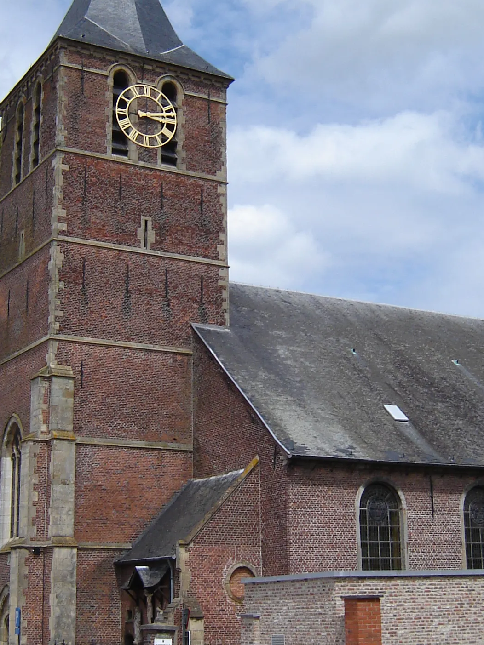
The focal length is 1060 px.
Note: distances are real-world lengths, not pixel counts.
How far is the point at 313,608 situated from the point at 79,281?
1263 cm

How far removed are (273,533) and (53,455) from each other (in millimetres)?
5964

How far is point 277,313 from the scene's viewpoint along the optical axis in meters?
32.0

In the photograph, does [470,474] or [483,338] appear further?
[483,338]

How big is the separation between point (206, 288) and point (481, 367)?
9392mm

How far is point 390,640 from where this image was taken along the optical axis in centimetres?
1874

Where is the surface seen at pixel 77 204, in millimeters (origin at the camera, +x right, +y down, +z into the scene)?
(-4530, -3237, 29139)

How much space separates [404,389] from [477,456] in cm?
315

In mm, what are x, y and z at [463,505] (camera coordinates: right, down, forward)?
(5769, 4741, 27670)

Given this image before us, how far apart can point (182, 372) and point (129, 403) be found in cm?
189

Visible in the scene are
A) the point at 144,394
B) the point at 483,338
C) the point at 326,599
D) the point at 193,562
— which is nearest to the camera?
the point at 326,599

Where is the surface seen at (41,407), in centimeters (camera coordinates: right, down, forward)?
(-508, 214, 2715)

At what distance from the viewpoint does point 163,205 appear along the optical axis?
100 ft

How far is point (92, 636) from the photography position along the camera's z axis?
1050 inches

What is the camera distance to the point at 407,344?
33.1 meters

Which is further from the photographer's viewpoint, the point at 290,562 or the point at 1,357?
the point at 1,357

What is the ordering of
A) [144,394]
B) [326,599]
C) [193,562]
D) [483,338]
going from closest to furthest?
[326,599]
[193,562]
[144,394]
[483,338]

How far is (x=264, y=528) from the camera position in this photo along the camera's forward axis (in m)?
25.3

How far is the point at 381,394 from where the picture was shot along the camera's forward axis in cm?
2928

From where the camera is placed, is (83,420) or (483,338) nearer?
(83,420)

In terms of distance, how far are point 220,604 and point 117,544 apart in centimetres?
408

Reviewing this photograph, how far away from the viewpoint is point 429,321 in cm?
3537

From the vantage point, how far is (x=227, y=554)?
24.8 metres
